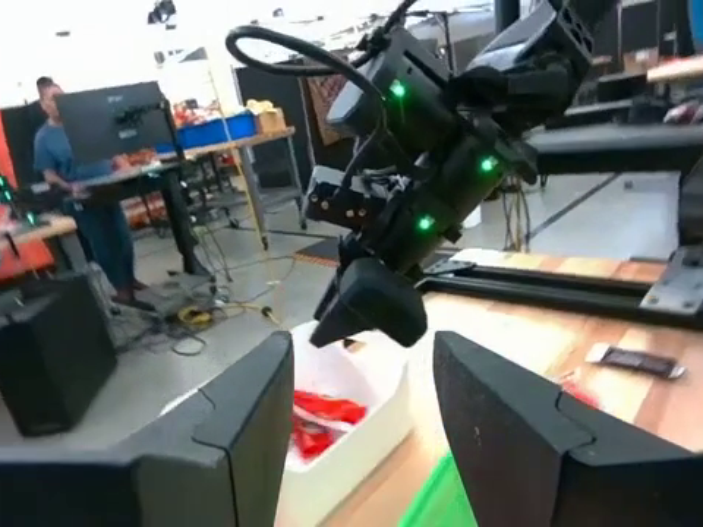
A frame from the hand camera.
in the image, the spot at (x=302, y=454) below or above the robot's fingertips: below
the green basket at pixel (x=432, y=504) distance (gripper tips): 23.5cm
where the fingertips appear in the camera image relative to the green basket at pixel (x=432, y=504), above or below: above
